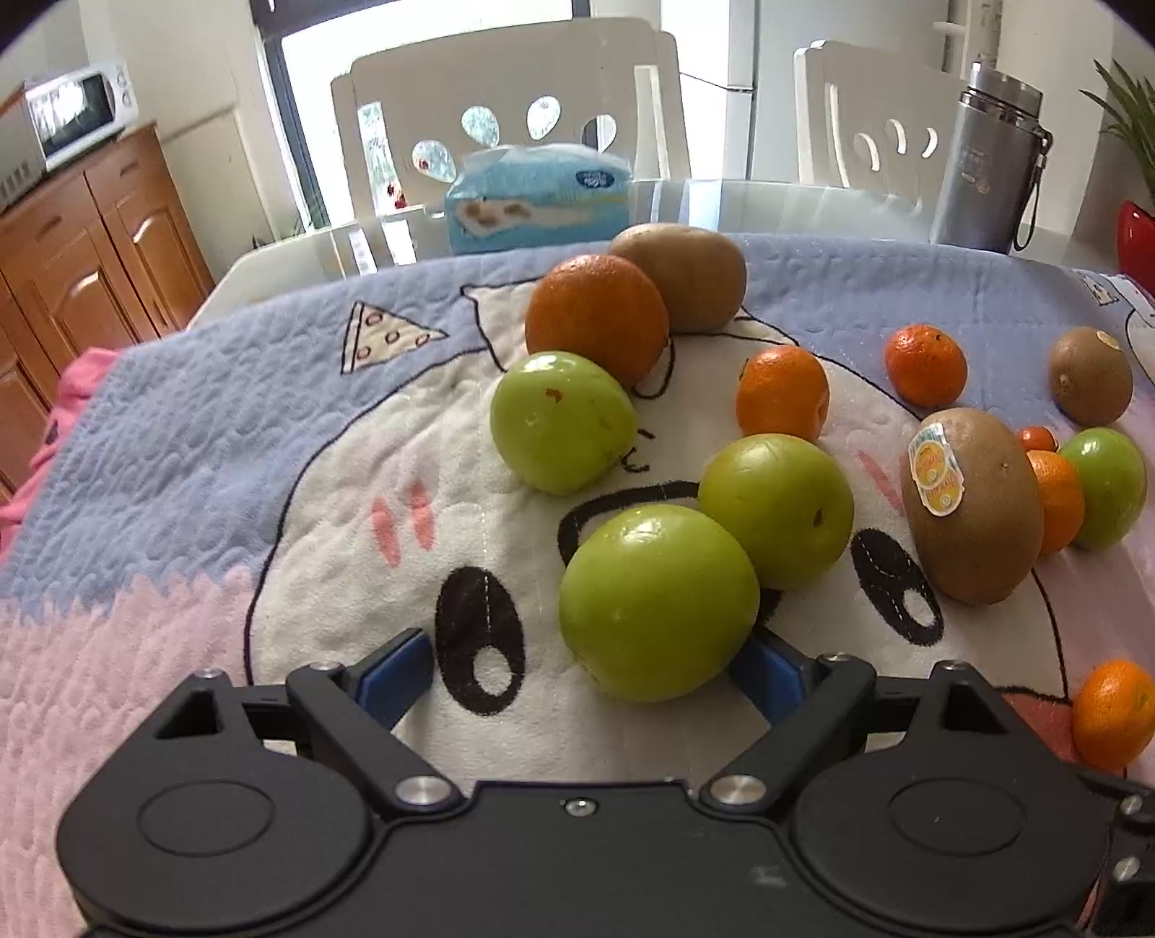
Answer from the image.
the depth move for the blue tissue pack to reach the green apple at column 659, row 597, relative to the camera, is closer
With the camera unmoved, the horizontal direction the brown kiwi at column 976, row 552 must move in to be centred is left.
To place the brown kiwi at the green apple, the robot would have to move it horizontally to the left in the image.
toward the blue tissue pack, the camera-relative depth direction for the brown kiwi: farther
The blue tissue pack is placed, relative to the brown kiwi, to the left in this shot.
